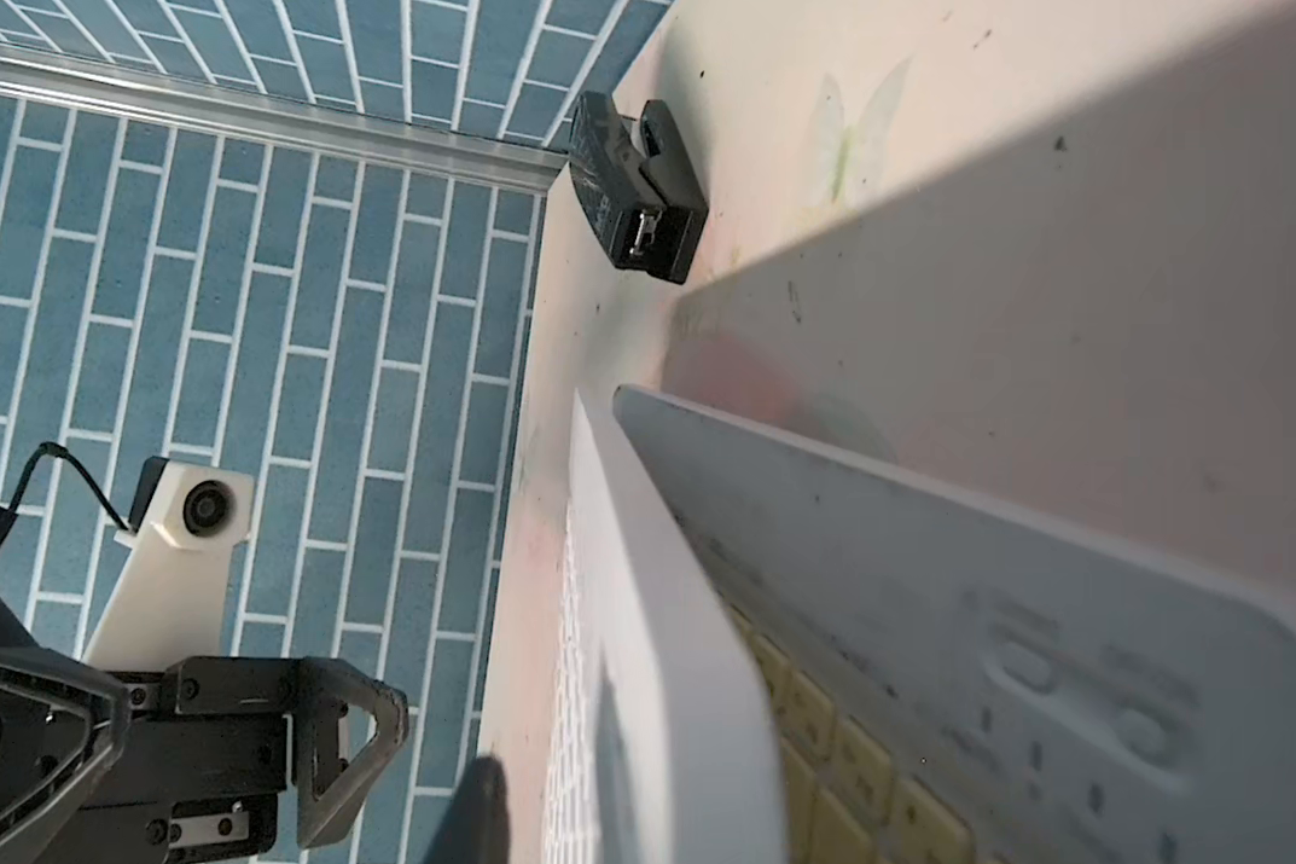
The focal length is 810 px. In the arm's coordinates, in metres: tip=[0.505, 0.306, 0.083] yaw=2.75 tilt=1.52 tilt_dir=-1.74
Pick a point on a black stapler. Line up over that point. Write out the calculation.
Black stapler: at (633, 184)
Where the gripper would land: (1064, 844)
Gap right in the image ~ -0.042 m
Gap up in the image ~ 0.210 m
Image right, in the arm's axes = (cos(yaw), sin(yaw)) = (cos(2.75), sin(2.75)) = (-0.924, 0.382)
Image up, in the arm's axes = (-sin(yaw), cos(yaw)) = (-0.382, -0.924)
Move = gap right * image right + gap up * image up = -0.042 * (-0.924, 0.382) + 0.210 * (-0.382, -0.924) = (-0.041, -0.210) m
Goal = tip + move = (0.505, 0.306) + (-0.041, -0.210) = (0.464, 0.096) m
Length of the move = sqrt((-0.041)**2 + (-0.210)**2) = 0.214 m
Lined up before the move (within 0.02 m)? 0.214 >= 0.02, so no
